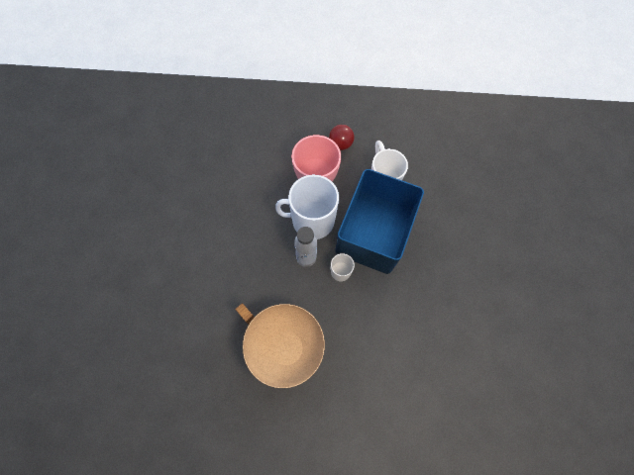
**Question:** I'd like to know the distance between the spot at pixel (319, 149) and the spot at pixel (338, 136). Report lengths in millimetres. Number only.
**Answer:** 51

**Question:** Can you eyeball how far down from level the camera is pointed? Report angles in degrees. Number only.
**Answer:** 70

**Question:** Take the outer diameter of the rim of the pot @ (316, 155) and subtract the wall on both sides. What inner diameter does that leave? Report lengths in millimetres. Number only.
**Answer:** 95

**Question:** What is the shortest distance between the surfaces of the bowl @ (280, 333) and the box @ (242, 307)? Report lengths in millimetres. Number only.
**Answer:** 10

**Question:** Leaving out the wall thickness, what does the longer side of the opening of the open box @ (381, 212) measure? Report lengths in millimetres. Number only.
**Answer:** 156

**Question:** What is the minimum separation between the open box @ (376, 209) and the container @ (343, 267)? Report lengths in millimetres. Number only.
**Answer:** 9

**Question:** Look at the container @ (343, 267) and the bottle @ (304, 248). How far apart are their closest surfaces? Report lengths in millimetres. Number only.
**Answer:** 34

